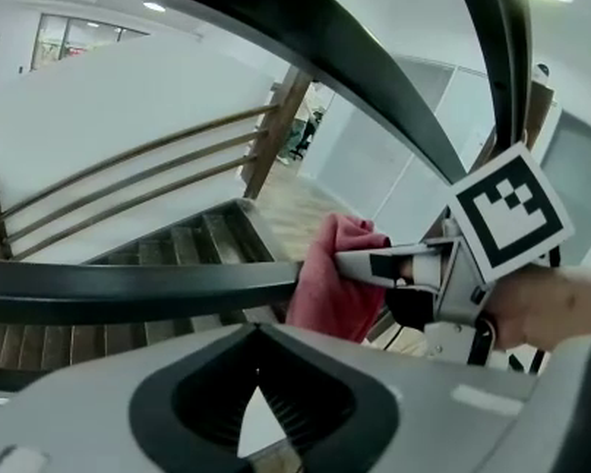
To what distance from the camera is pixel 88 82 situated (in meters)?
0.698

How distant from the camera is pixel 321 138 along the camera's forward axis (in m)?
2.981

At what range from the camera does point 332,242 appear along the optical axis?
22.2 centimetres

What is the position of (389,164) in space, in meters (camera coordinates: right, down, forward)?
(1.181, -0.861, 2.608)

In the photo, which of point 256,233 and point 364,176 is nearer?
point 256,233

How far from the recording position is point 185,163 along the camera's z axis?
1299 mm

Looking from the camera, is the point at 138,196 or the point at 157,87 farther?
the point at 138,196

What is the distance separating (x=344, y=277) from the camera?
0.219 meters

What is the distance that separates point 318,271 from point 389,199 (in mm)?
2708

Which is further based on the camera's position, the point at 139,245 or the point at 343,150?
the point at 343,150

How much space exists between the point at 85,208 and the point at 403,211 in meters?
3.024

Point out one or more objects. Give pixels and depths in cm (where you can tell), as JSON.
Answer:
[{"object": "staircase", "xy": [189, 249], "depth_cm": 132.9}, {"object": "dark rail", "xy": [87, 287]}]

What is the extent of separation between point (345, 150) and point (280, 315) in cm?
264.5

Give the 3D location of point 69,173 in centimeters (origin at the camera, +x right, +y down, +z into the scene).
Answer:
(-136.8, -37.3, 89.4)

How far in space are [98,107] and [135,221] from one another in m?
0.816

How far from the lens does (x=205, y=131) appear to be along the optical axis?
1.233m

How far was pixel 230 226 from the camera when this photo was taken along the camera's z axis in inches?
60.42

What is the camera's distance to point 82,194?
1.006m
